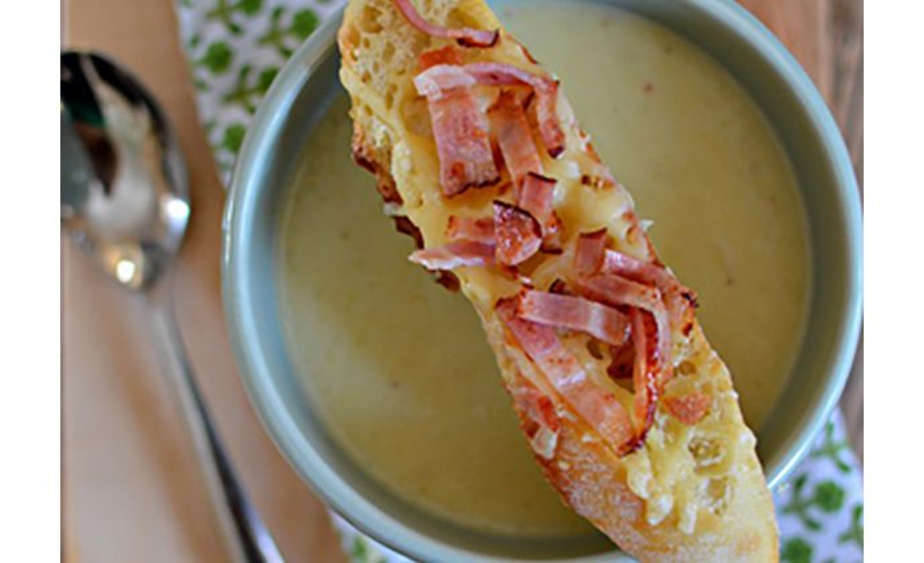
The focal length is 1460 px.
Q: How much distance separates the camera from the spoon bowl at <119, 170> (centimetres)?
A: Depth: 39.9cm.
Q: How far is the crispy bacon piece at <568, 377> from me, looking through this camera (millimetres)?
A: Approximately 306mm.
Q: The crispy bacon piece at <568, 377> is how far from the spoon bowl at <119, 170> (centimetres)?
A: Best guess: 15.6cm.
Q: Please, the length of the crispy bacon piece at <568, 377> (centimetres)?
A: Somewhere around 4.0cm.
